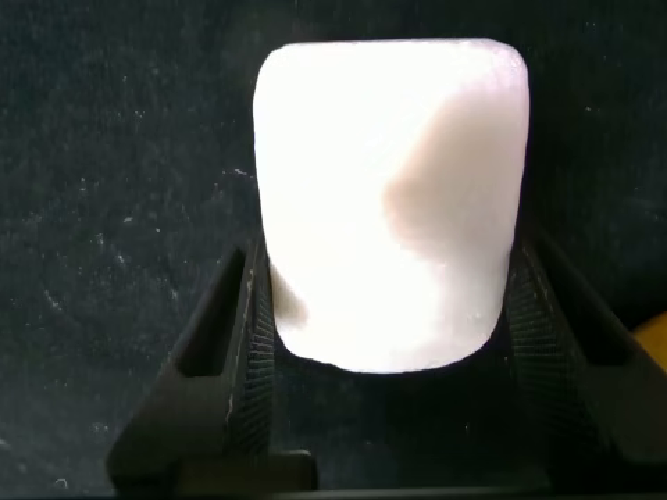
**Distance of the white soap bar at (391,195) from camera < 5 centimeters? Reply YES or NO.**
NO

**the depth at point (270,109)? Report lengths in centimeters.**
10 centimeters

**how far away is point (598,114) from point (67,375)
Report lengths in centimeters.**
17 centimeters

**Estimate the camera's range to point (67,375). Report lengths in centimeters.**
14 centimeters

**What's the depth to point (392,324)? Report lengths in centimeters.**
11 centimeters

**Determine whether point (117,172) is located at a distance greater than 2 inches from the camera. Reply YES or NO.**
YES

